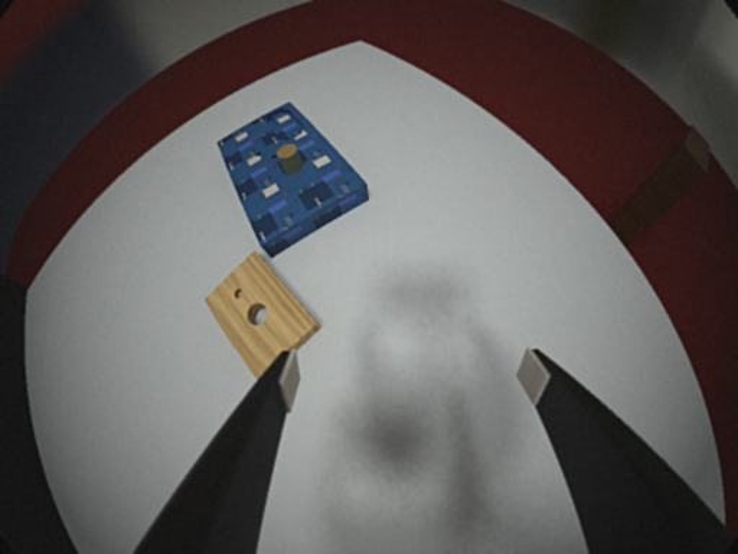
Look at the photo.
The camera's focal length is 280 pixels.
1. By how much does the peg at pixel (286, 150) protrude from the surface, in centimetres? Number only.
2.3
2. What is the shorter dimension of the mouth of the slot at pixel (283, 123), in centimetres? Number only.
3.1
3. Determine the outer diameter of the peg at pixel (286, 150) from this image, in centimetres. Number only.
1.9
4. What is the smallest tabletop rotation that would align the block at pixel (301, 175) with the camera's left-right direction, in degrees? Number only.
57
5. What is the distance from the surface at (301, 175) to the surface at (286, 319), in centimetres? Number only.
13.3
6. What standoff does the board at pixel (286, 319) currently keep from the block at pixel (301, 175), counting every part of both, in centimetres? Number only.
0.6
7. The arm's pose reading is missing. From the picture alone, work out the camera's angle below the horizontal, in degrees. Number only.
68
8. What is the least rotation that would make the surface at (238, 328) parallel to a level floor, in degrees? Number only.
0
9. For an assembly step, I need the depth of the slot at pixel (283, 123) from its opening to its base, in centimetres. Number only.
0.7
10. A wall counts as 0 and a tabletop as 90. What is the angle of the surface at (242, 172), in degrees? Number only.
90
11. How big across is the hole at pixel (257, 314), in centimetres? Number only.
1.8
